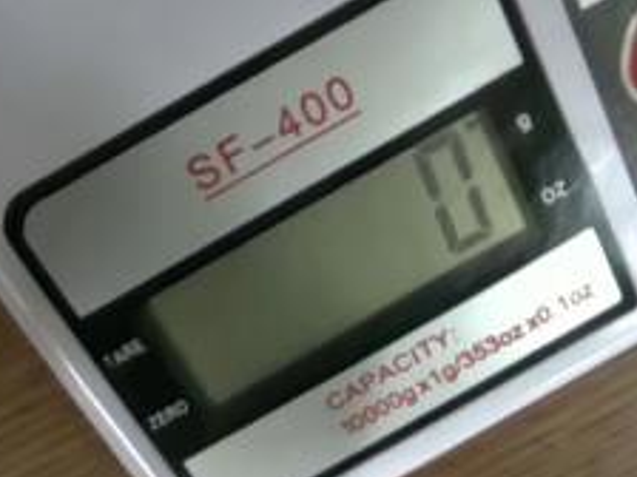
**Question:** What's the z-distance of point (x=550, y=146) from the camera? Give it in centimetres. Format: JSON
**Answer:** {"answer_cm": 12.2}

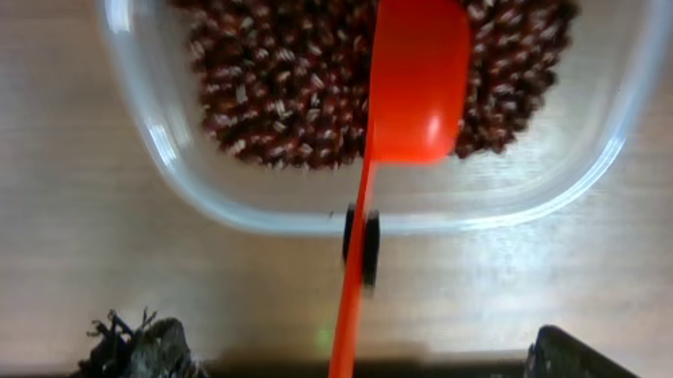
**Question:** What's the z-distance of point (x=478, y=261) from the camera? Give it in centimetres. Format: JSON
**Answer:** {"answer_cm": 28.7}

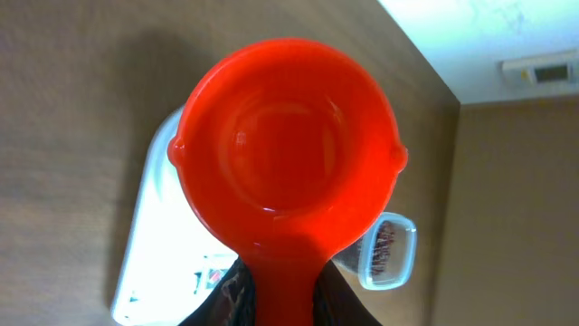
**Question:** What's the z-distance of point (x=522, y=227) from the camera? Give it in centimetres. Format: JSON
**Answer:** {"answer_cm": 75.5}

